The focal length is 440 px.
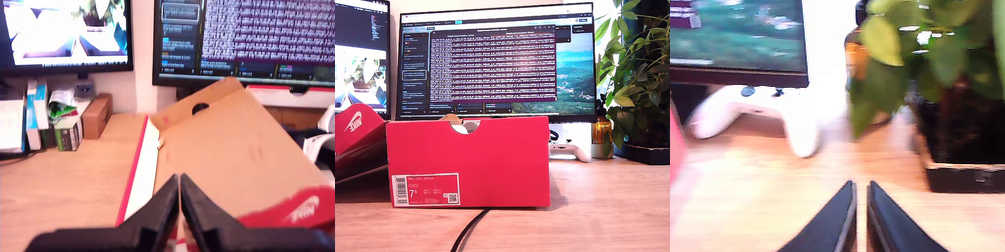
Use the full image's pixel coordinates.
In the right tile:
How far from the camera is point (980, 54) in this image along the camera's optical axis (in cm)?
38.5

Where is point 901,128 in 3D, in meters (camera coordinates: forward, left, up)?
(0.547, -0.080, -0.003)

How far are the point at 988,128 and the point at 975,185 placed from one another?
85 mm

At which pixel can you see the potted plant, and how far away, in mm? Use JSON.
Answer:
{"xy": [984, 59], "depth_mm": 386}

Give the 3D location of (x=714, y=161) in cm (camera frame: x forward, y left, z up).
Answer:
(51.9, 14.1, -4.1)

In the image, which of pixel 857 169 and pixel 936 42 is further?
pixel 857 169

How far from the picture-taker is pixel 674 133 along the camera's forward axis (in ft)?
1.571

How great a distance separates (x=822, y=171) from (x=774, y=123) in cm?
11.1

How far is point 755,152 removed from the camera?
1.724ft

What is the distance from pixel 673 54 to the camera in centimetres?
43.3

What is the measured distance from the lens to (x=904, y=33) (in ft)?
1.254

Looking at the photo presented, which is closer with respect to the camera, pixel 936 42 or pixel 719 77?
pixel 936 42

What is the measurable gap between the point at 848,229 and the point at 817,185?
1.237ft

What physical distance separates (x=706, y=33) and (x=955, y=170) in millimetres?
270

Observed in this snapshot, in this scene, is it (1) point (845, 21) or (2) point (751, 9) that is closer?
(2) point (751, 9)

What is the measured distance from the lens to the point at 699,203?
470 mm

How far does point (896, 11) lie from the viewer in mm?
375

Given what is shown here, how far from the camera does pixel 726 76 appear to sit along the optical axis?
43.7cm
